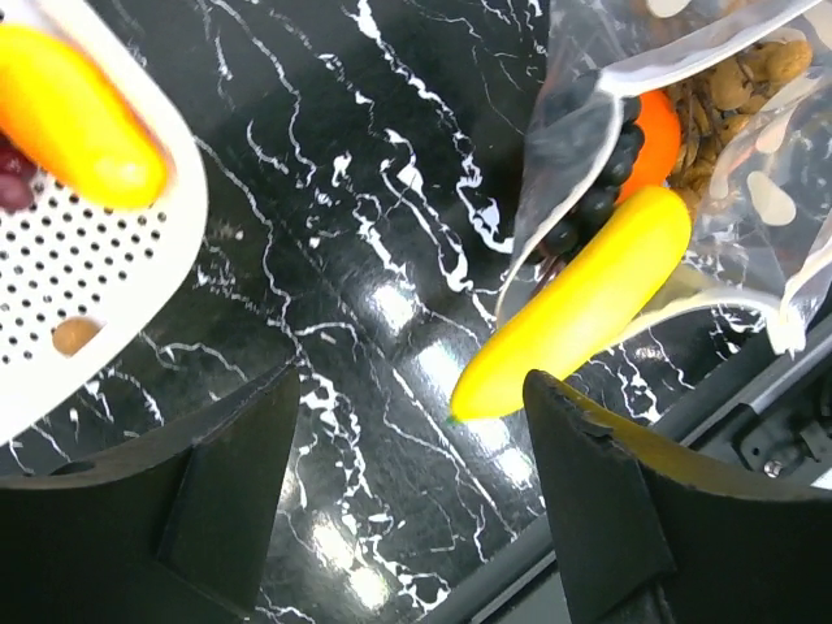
Input: Would the horizontal pixel coordinate of the centre be smaller than that of the basket located at x=76, y=259?
Output: No
Input: Would the horizontal pixel coordinate of the centre be larger than that of the basket located at x=76, y=259?
Output: Yes
